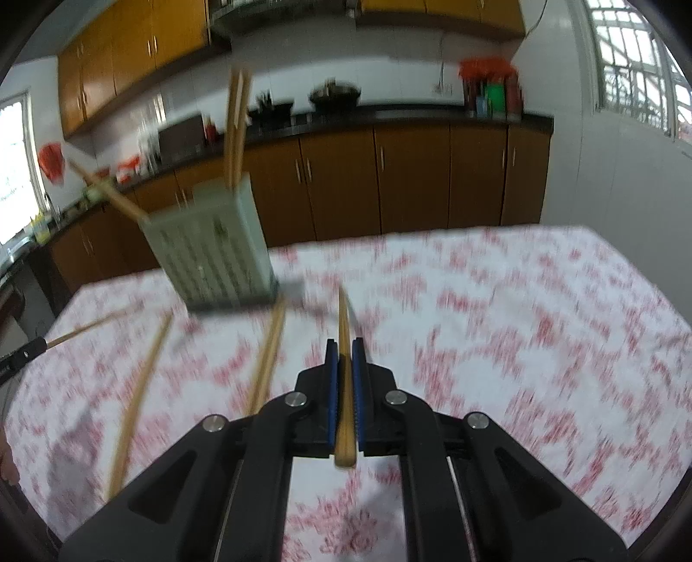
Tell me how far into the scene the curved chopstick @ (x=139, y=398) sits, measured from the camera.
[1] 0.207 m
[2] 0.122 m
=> 1
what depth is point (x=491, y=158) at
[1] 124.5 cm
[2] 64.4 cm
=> 1
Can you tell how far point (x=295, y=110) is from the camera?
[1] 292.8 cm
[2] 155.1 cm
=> 2
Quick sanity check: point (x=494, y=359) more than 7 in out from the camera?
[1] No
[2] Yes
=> 2
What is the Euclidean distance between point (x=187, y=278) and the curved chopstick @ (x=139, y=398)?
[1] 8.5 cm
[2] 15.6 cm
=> 2
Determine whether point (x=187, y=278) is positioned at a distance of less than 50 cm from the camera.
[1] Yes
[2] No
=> 1
